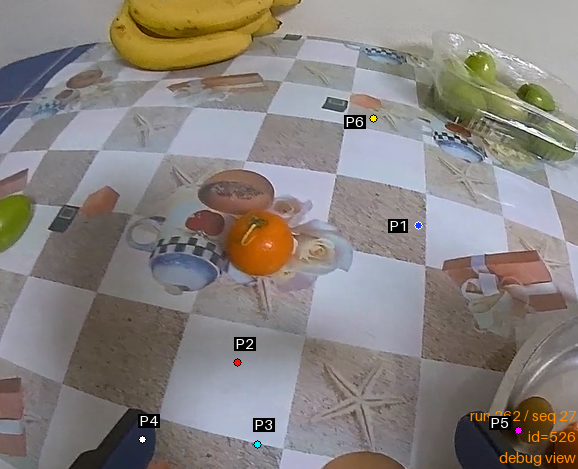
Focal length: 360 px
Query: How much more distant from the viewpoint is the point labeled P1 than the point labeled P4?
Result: The extra depth of the point labeled P1 over the point labeled P4 is 15.1 centimeters.
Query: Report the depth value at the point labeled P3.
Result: The camera sees the point labeled P3 at a depth of 15.7 centimeters.
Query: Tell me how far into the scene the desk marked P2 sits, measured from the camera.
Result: The estimated depth of the desk marked P2 from the camera is 18.2 centimeters.
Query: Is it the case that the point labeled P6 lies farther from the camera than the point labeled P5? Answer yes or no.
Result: Yes
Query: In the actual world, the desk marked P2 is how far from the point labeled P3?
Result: The straight-line distance between the desk marked P2 and the point labeled P3 is 4.5 centimeters.
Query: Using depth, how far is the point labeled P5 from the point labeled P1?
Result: The point labeled P5 and the point labeled P1 are 14.6 centimeters apart.
